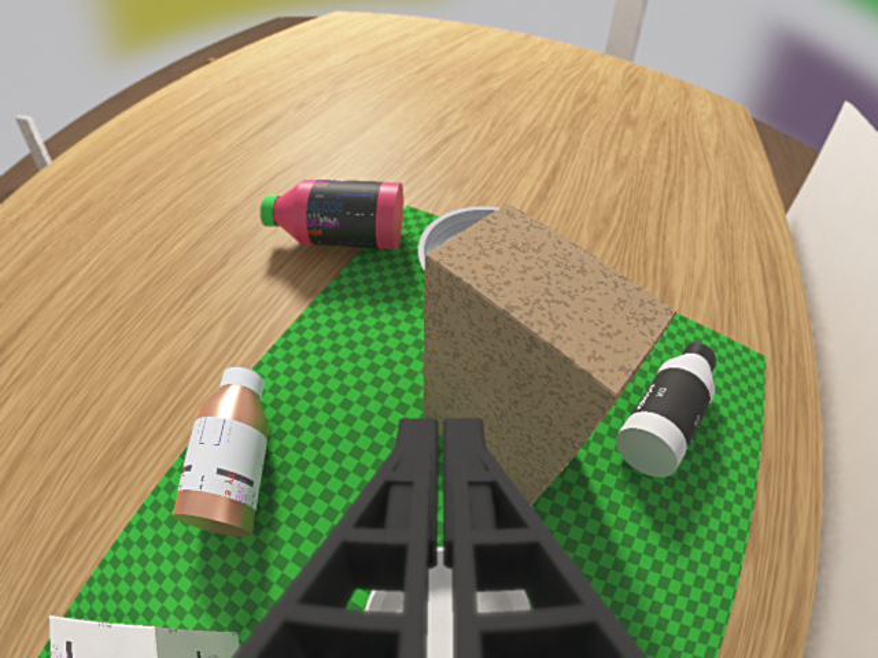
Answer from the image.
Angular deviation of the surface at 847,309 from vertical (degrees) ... 0°
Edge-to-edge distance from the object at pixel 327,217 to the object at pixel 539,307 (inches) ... 5.2 inches
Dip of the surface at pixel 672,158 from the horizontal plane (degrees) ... 0°
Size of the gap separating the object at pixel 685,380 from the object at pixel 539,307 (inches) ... 0.9 inches
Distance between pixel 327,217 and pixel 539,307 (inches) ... 10.0 inches
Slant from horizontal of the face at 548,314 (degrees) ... 0°
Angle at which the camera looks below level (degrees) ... 52°
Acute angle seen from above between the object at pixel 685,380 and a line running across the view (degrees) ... 47°
